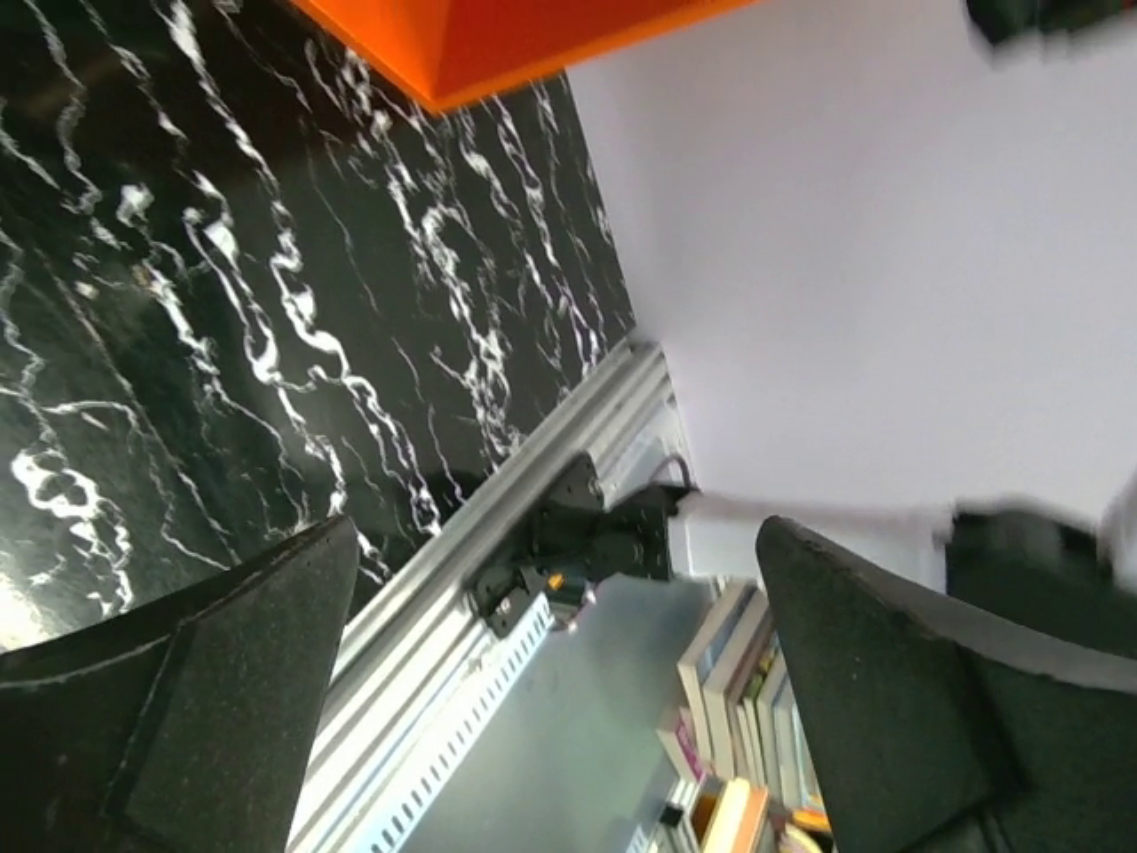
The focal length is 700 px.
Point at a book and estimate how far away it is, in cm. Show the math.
Pixel: (723, 685)
Opposite edges: (712, 764), (752, 598)
Size in pixels = sqrt((752 - 712)^2 + (764 - 598)^2) = 171 px
Physical size ≈ 21.5 cm
Distance = focal length * physical size / size in pixels = 700 * 21.5 / 171 = 88.0 cm
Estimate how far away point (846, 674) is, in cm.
10.3
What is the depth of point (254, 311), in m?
0.41
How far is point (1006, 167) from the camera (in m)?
0.58
